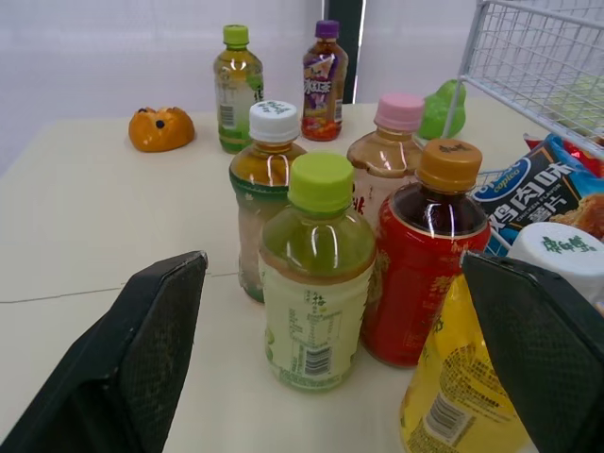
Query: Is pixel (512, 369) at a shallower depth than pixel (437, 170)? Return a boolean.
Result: true
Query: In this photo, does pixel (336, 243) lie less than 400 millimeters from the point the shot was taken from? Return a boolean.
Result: true
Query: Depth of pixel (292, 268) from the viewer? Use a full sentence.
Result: The camera sees pixel (292, 268) at a depth of 182 millimeters.
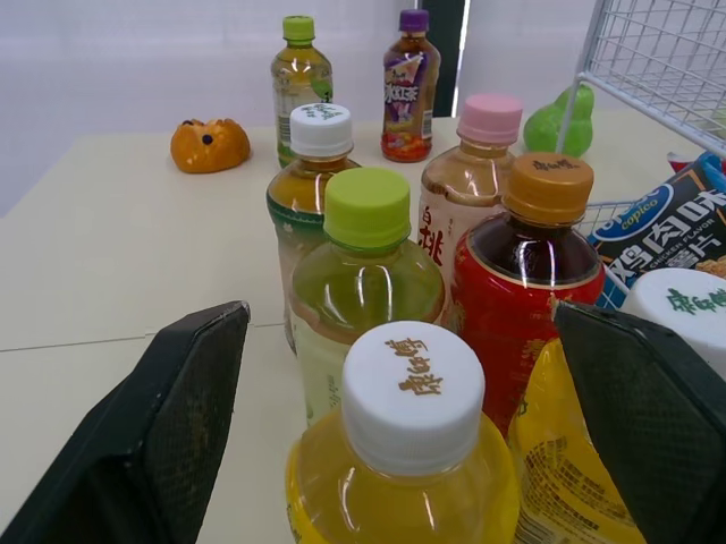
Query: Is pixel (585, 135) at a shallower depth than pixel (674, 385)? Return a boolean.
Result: false
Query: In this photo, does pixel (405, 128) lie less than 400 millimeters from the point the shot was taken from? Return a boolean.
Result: false
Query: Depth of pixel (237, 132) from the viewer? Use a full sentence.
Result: The camera sees pixel (237, 132) at a depth of 525 millimeters.
